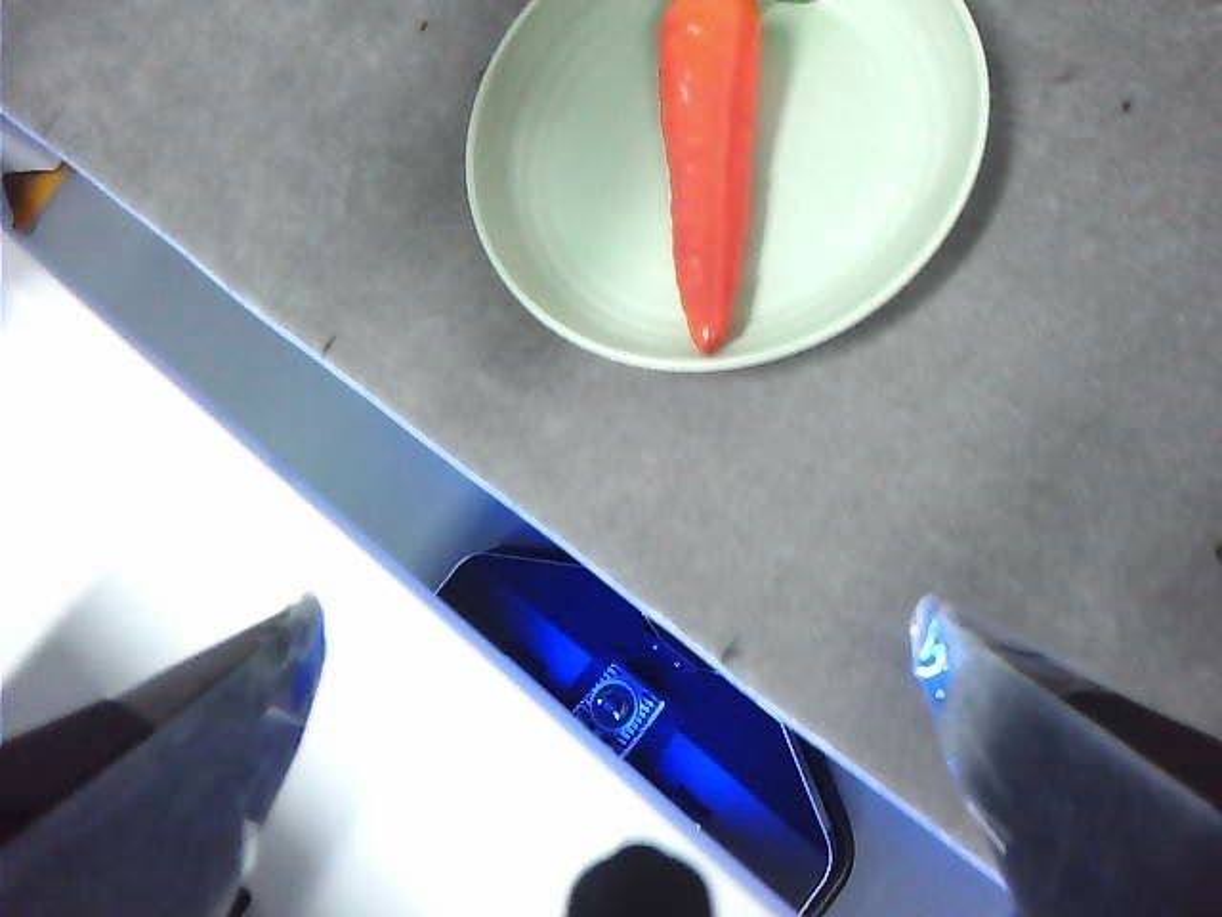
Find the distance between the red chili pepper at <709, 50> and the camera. 33.0cm
